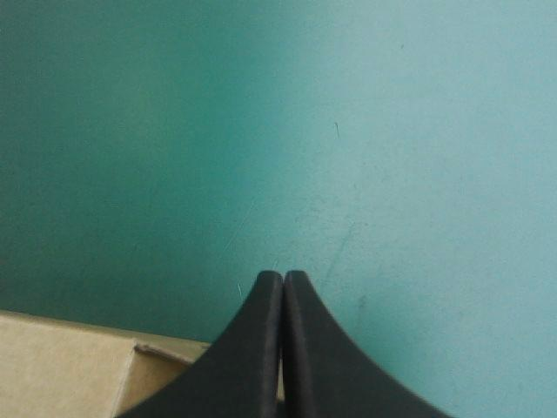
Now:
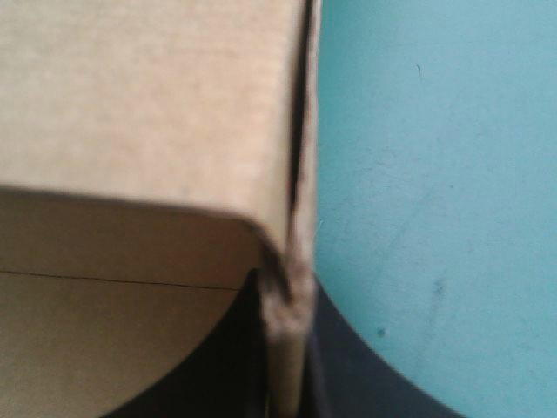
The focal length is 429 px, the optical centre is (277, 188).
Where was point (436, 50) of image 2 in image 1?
[348, 109]
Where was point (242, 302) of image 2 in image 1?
on the gripper
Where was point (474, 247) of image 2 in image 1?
[384, 270]
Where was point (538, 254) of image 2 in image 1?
[427, 271]
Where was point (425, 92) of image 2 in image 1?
[342, 147]
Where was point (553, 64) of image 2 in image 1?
[436, 114]
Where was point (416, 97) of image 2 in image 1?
[336, 151]
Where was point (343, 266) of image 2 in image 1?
hidden
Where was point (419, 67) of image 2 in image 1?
[336, 124]
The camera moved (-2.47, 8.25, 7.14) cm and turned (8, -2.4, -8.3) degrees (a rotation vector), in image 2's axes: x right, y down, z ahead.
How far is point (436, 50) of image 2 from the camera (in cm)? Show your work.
In image 1: (348, 109)
Lens distortion: small
With the camera's turn undone = (348, 109) rotated by (-8, 2.4, 8.3) degrees = (372, 181)
Parallax in y = 181 − 50 = 131 px
Pixels from centre = 181 − 188 = -7 px
Depth = (focal length × move down − pixels from centre × move ahead) ÷ parallax = (429 × 8.25 − (-7) × 7.14) ÷ 131 = (3539.25 − (-49.98)) ÷ 131 = 3589.23 ÷ 131 = 27.4 cm
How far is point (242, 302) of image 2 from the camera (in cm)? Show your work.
In image 1: it moves with the camera, so can't triangulate
Estimated depth ≈ 9.7 cm
